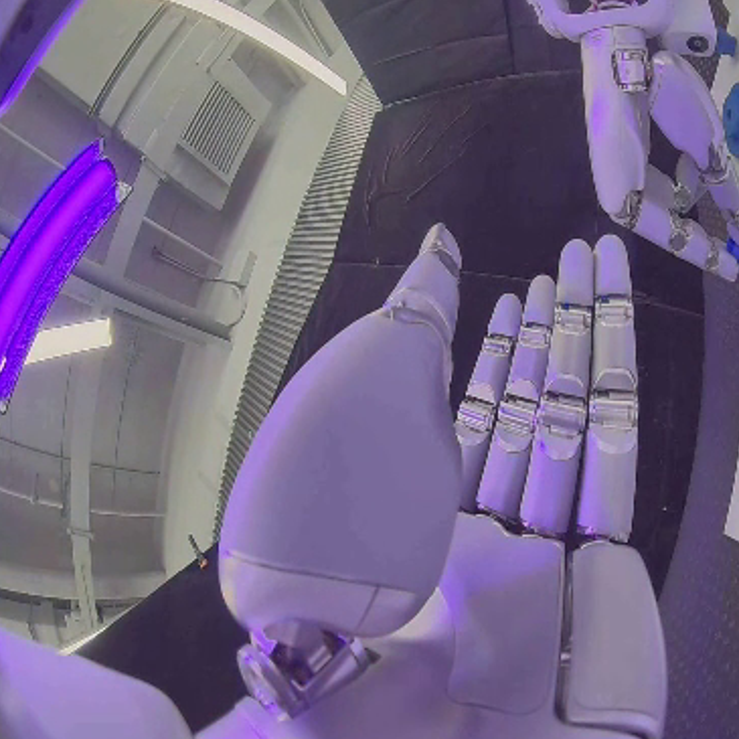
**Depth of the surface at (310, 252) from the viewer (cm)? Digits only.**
131.1

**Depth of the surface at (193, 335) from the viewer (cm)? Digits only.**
168.3

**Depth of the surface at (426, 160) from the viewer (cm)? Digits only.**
95.6

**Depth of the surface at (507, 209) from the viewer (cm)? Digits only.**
73.8

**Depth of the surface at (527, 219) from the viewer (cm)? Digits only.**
69.7

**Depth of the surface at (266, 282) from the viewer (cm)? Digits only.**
150.2

